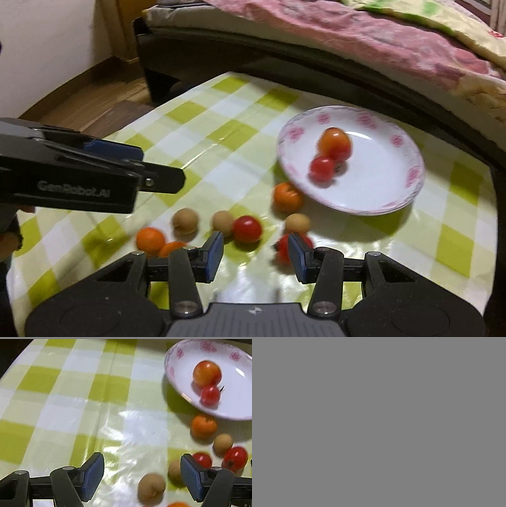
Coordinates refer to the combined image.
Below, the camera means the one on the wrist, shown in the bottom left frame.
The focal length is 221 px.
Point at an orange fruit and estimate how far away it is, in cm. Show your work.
Location: (203, 426)
Edges: (199, 439), (207, 417)
Size in the image = sqrt((207 - 199)**2 + (439 - 417)**2) = 23 px
Physical size ~ 3.0 cm
Distance from the camera = focal length * physical size / size in the image = 221 * 3.0 / 23 = 28.8 cm
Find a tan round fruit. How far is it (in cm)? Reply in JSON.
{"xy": [222, 443], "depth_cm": 26.1}
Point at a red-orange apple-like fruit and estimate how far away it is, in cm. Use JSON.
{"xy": [207, 373], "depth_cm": 30.6}
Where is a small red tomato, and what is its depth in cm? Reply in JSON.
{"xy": [210, 395], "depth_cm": 29.9}
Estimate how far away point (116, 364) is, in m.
0.35
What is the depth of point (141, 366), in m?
0.36
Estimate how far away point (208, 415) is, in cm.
27.9
